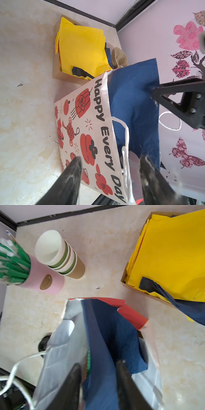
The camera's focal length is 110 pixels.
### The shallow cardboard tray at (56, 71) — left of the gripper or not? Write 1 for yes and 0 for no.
1

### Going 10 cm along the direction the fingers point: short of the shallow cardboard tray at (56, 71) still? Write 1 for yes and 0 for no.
1

